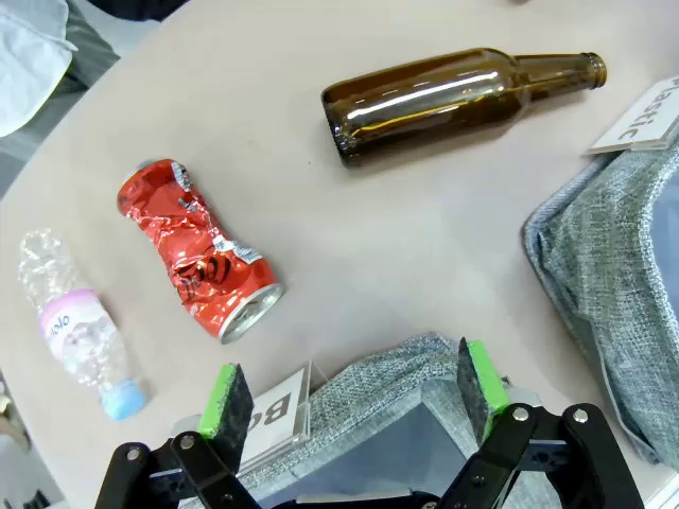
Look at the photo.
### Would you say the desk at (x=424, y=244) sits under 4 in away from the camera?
No.

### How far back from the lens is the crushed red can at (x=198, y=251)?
~8.7 in.

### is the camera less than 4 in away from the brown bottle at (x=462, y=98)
No.

